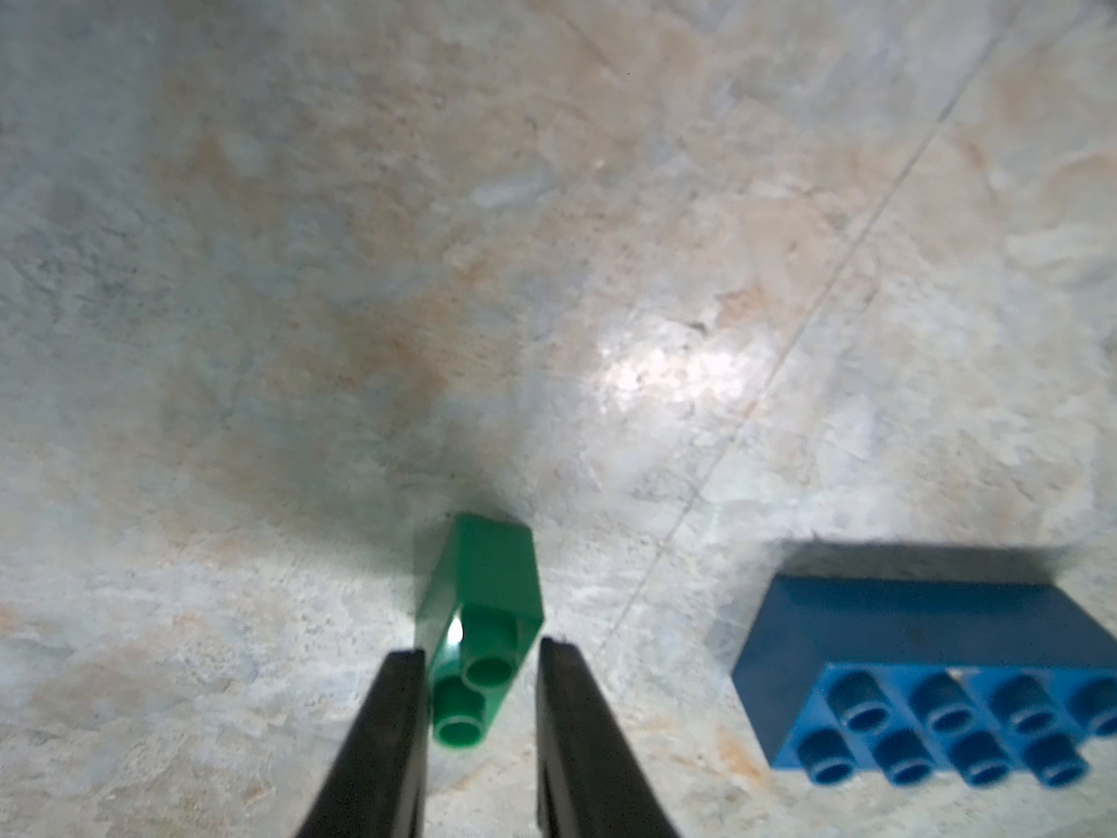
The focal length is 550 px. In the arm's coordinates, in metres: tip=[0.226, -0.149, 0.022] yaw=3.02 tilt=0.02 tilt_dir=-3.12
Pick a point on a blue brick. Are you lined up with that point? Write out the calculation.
Blue brick: pixel (908, 680)
Where the gripper would land: (479, 670)
Gap right in the picture ≈ 0.078 m
Gap up in the picture ≈ -0.006 m
Picture right, in the arm's axes = (cos(yaw), sin(yaw)) = (cos(3.02), sin(3.02)) = (-0.993, 0.121)
Picture up, in the arm's axes = (-sin(yaw), cos(yaw)) = (-0.121, -0.993)
Move = gap right × picture right + gap up × picture up = 0.078 × (-0.993, 0.121) + (-0.006) × (-0.121, -0.993) = (-0.077, 0.015) m
Target = tip + move = (0.226, -0.149) + (-0.077, 0.015) = (0.149, -0.134) m
Distance to move = √((-0.077)² + 0.015²) = 0.078 m
Lined up (within 0.02 m)? 0.078 ≥ 0.02, so no
